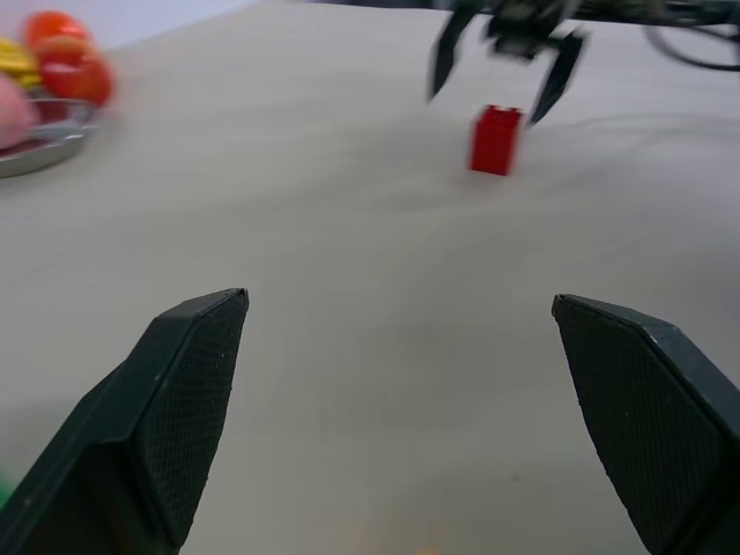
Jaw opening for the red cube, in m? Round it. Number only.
0.03

